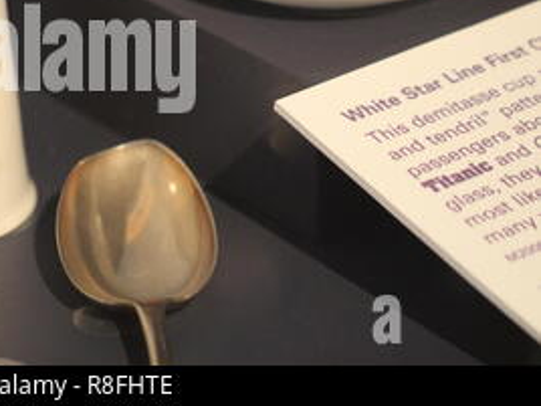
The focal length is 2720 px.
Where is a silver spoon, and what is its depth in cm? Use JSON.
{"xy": [136, 233], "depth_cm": 75.9}
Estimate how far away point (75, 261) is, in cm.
75.9
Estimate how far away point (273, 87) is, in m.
0.780
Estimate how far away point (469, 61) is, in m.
0.781
